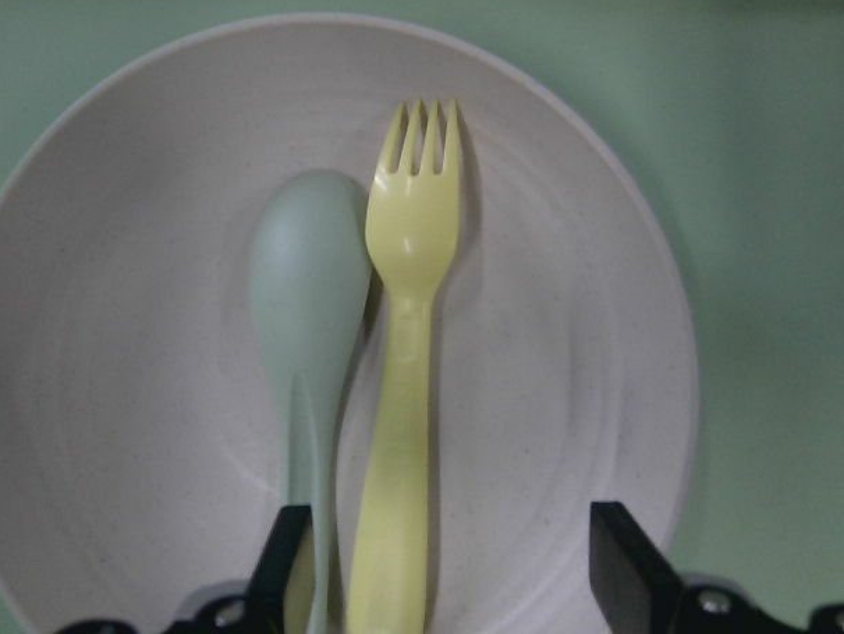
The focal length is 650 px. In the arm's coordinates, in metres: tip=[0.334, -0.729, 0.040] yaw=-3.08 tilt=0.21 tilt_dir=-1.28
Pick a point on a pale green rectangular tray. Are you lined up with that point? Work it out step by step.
Pale green rectangular tray: pixel (706, 70)
Going straight down, the gripper lands at: (448, 507)
Offset right in the picture ≈ 0.080 m
Offset up in the picture ≈ 0.126 m
Picture right, in the arm's axes = (cos(yaw), sin(yaw)) = (cos(-3.08), sin(-3.08)) = (-0.998, -0.062)
Picture up, in the arm's axes = (-sin(yaw), cos(yaw)) = (0.062, -0.998)
Move = offset right × picture right + offset up × picture up = 0.080 × (-0.998, -0.062) + 0.126 × (0.062, -0.998) = (-0.072, -0.131) m
Target = tip + move = (0.334, -0.729) + (-0.072, -0.131) = (0.262, -0.860) m
Distance to move = √((-0.072)² + (-0.131)²) = 0.149 m
Lined up (within 0.02 m)? 0.149 ≥ 0.02, so no
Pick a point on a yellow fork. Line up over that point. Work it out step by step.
Yellow fork: pixel (412, 226)
Going straight down, the gripper lands at: (448, 507)
Offset right in the picture ≈ -0.007 m
Offset up in the picture ≈ 0.080 m
Picture right, in the arm's axes = (cos(yaw), sin(yaw)) = (cos(-3.08), sin(-3.08)) = (-0.998, -0.062)
Picture up, in the arm's axes = (-sin(yaw), cos(yaw)) = (0.062, -0.998)
Move = offset right × picture right + offset up × picture up = -0.007 × (-0.998, -0.062) + 0.080 × (0.062, -0.998) = (0.012, -0.079) m
Target = tip + move = (0.334, -0.729) + (0.012, -0.079) = (0.346, -0.808) m
Distance to move = √(0.012² + (-0.079)²) = 0.080 m
Lined up before the move (within 0.02 m)? 0.080 ≥ 0.02, so no
